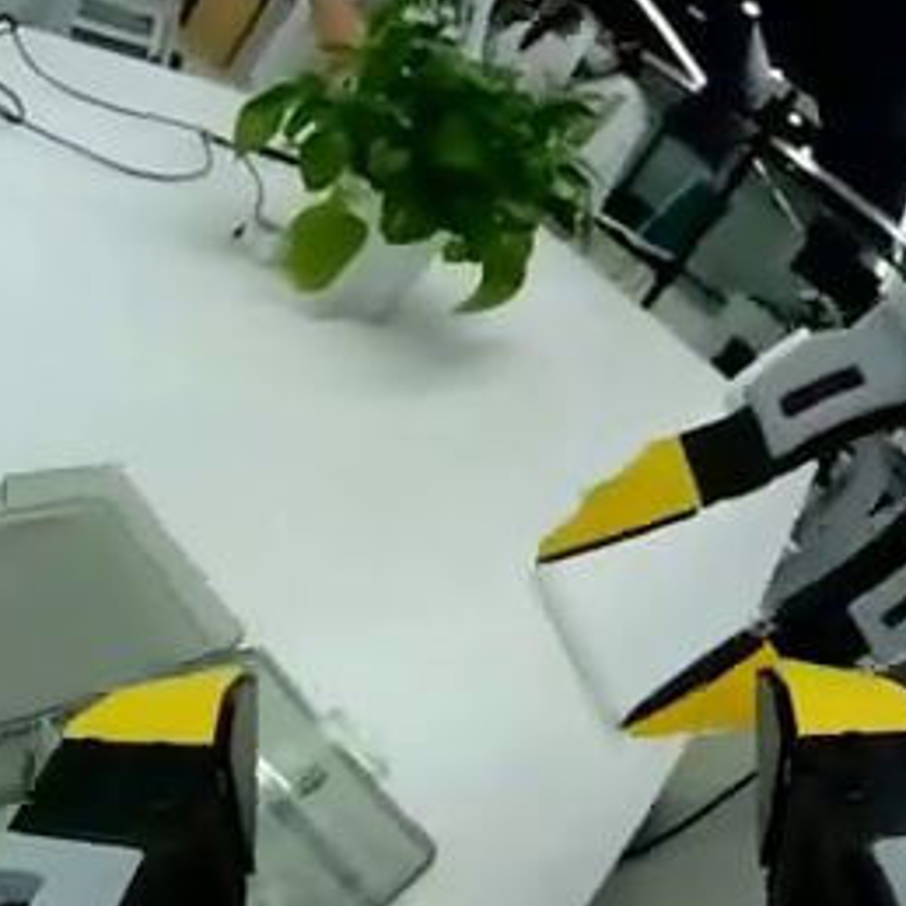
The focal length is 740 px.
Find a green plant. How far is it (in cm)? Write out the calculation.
Pixel: (418, 145)
Edge pixels: (295, 285), (505, 74)
Apparent size = sqrt((505 - 295)^2 + (285 - 74)^2) = 298 px
Actual size ≈ 27.6 cm
Depth = focal length * actual size / apparent size = 740 * 27.6 / 298 = 68.5 cm
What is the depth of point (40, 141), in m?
0.602
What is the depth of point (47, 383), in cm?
37.3
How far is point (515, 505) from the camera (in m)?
0.606
